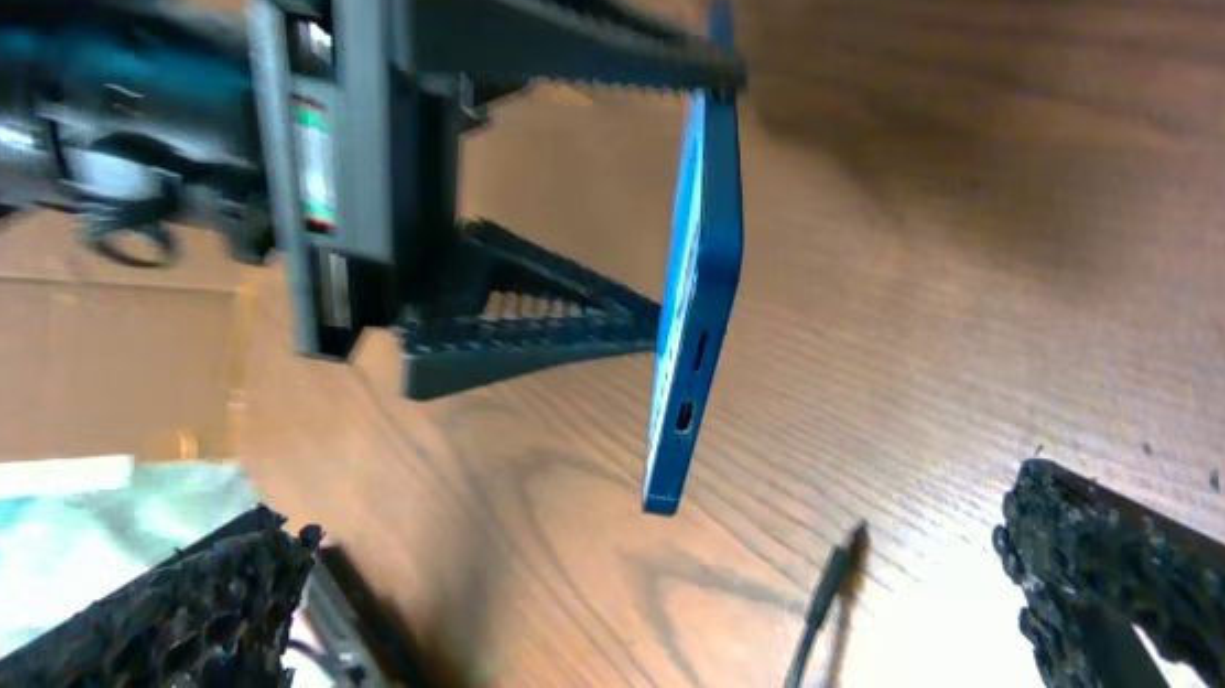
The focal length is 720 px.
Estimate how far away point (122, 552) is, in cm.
84.2
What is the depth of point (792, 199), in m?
0.290
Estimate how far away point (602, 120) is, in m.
0.384
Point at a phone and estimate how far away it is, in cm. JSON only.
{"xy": [708, 212], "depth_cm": 12.3}
